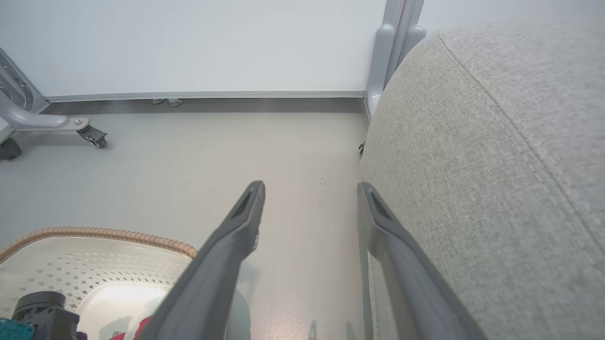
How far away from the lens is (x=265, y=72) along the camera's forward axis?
580 millimetres

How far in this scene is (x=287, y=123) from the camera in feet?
2.12

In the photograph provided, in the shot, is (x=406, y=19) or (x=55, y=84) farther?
(x=55, y=84)

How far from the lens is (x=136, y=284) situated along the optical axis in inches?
14.47

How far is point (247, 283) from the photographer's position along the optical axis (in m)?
0.38

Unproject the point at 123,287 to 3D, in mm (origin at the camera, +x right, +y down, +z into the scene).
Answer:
(-291, 192, 367)

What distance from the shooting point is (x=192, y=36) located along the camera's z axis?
1.701 ft

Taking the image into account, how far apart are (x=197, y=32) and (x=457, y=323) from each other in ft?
2.08

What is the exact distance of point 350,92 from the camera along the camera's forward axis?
612 millimetres

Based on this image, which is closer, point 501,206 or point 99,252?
point 501,206

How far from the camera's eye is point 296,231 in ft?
1.42

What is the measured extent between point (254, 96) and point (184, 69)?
185mm

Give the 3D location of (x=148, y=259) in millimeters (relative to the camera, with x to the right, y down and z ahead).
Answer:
(-208, 123, 310)

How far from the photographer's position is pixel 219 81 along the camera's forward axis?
23.68 inches

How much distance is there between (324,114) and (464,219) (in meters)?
0.57

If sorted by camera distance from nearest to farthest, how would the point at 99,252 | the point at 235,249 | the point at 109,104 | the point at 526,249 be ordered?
1. the point at 235,249
2. the point at 526,249
3. the point at 99,252
4. the point at 109,104

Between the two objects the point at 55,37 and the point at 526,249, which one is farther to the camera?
the point at 55,37

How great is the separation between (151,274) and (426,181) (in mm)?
395

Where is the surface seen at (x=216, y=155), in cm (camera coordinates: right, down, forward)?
(-21.1, -3.6, 57.3)

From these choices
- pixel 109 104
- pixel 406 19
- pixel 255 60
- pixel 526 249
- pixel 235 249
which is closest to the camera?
pixel 235 249

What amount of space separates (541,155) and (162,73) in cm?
71.6

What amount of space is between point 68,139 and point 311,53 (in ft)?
2.36

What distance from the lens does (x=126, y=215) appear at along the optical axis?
47.2 centimetres
